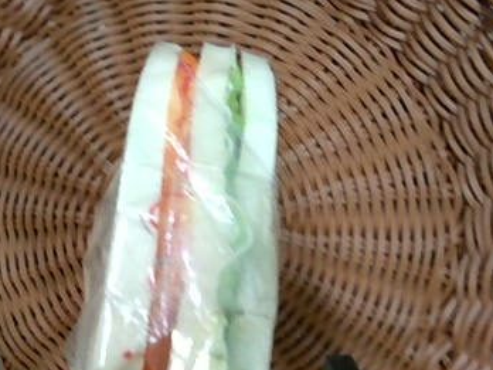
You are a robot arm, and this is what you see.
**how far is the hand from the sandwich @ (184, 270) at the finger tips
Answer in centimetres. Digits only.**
2.8

